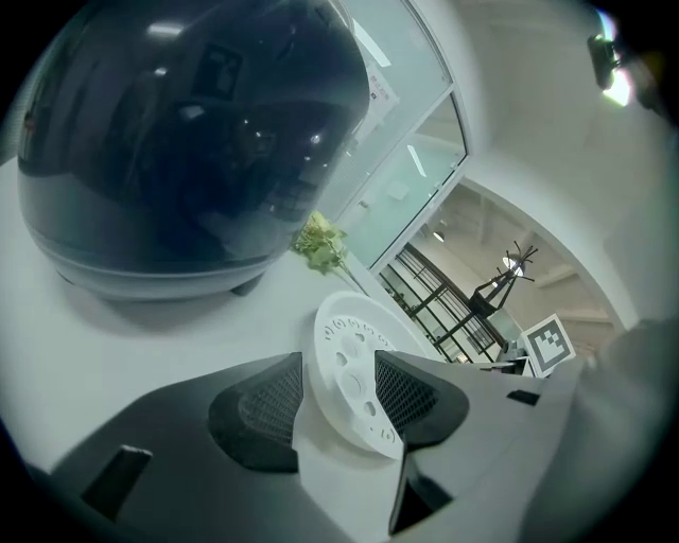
Prompt: What is the depth value of the tray at column 354, row 361, in cm?
Response: 19

Prompt: What's the camera depth reading for the spot at pixel column 331, row 195, in cm?
Response: 113

Prompt: Looking from the camera, how much further away is the spot at pixel column 392, row 151 than the spot at pixel column 280, row 169, in cm?
Response: 95

Prompt: At what distance from the camera does the spot at pixel column 246, row 286 appear, in cm?
Response: 16

